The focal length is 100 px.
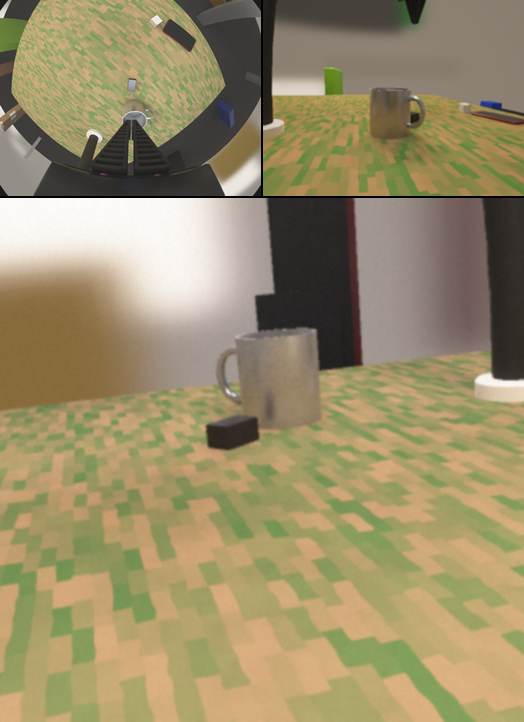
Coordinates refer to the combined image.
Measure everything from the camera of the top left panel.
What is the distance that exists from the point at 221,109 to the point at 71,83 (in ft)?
7.232

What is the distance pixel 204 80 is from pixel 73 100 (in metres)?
0.626

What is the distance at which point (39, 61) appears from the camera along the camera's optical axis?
0.309 metres

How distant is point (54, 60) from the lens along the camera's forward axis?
0.319 m

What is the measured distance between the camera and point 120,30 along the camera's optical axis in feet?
0.953

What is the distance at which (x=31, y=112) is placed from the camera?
432 millimetres

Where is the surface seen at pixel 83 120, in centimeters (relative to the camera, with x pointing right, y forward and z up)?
(-23.5, 44.4, -11.4)

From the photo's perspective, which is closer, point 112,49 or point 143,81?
point 112,49

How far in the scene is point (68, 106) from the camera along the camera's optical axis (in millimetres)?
410

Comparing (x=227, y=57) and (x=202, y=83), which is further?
(x=227, y=57)

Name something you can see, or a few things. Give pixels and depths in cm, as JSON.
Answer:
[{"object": "cube", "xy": [155, 20], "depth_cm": 25.1}, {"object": "block", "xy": [131, 84], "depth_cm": 35.0}, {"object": "mug", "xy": [136, 107], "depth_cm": 33.2}, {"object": "phone", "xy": [179, 35], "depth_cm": 28.6}]

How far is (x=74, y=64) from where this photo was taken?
33.4 centimetres

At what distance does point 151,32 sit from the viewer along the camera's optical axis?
0.294 metres

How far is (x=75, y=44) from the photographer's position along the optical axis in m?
0.300

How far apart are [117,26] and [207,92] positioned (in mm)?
508

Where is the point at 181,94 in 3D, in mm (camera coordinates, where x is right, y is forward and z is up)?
(226, 393, 17)

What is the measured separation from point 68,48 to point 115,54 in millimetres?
200

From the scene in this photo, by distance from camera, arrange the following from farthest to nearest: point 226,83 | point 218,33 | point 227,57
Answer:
1. point 226,83
2. point 227,57
3. point 218,33
